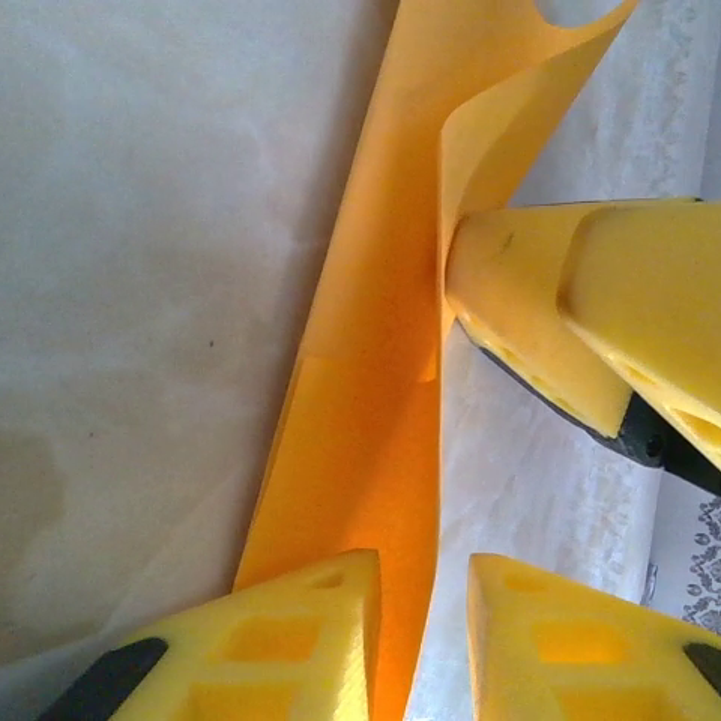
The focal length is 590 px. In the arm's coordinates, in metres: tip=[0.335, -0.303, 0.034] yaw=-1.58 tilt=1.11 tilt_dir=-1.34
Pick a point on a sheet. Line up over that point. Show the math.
Sheet: at (377, 346)
Going straight down, the gripper lands at: (350, 558)
Error right in the image ≈ 0.011 m
Error up in the image ≈ 0.035 m
Image right, in the arm's axes = (cos(yaw), sin(yaw)) = (cos(-1.58), sin(-1.58)) = (-0.009, -1.000)
Image up, in the arm's axes = (-sin(yaw), cos(yaw)) = (1.000, -0.009)
Move = error right · image right + error up · image up = 0.011 · (-0.009, -1.000) + 0.035 · (1.000, -0.009) = (0.035, -0.011) m
New position = tip + move = (0.335, -0.303) + (0.035, -0.011) = (0.370, -0.314) m
Distance to move = √(0.035² + (-0.011)²) = 0.037 m
Already lined up (within 0.02 m)? 0.037 ≥ 0.02, so no
